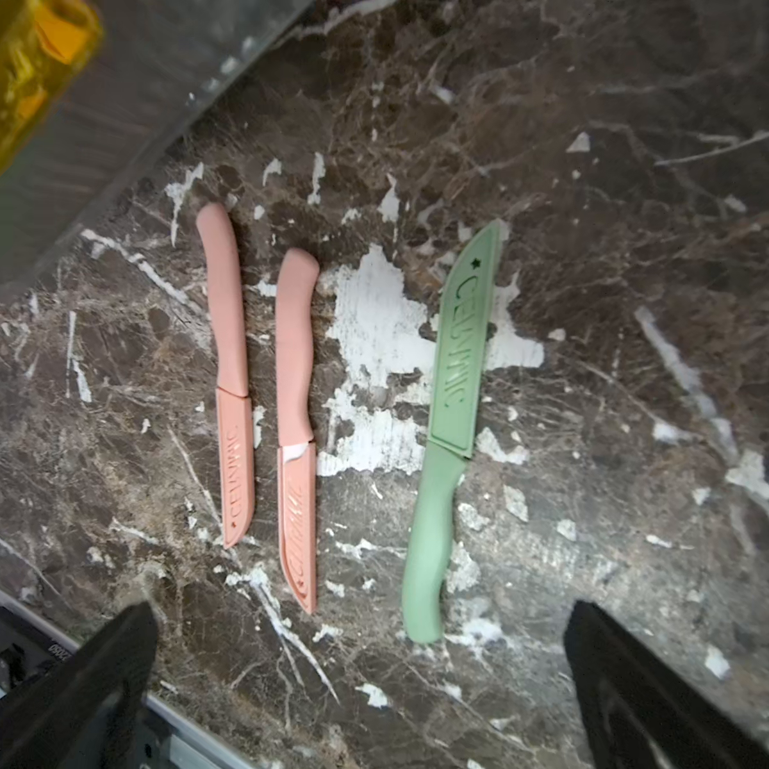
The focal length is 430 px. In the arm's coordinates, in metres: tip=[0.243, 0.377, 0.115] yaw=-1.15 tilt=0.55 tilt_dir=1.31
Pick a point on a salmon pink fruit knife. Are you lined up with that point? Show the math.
Salmon pink fruit knife: pixel (214, 228)
Going straight down, the gripper lands at: (458, 487)
Gap right in the image ≈ -0.118 m
Gap up in the image ≈ 0.105 m
Image right, in the arm's axes = (cos(yaw), sin(yaw)) = (cos(-1.15), sin(-1.15)) = (0.408, -0.913)
Image up, in the arm's axes = (-sin(yaw), cos(yaw)) = (0.913, 0.408)
Move = gap right · image right + gap up · image up = -0.118 · (0.408, -0.913) + 0.105 · (0.913, 0.408) = (0.048, 0.151) m
Goal = tip + move = (0.243, 0.377) + (0.048, 0.151) = (0.291, 0.528) m
Distance to move = √(0.048² + 0.151²) = 0.158 m
Lined up (within 0.02 m)? 0.158 ≥ 0.02, so no
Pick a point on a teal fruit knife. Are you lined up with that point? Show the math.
Teal fruit knife: pixel (471, 281)
Going straight down, the gripper lands at: (458, 487)
Gap right in the image ≈ 0.002 m
Gap up in the image ≈ 0.079 m
Image right, in the arm's axes = (cos(yaw), sin(yaw)) = (cos(-1.15), sin(-1.15)) = (0.408, -0.913)
Image up, in the arm's axes = (-sin(yaw), cos(yaw)) = (0.913, 0.408)
Move = gap right · image right + gap up · image up = 0.002 · (0.408, -0.913) + 0.079 · (0.913, 0.408) = (0.073, 0.030) m
Goal = tip + move = (0.243, 0.377) + (0.073, 0.030) = (0.316, 0.407) m
Distance to move = √(0.073² + 0.030²) = 0.079 m
Lined up (within 0.02 m)? 0.079 ≥ 0.02, so no
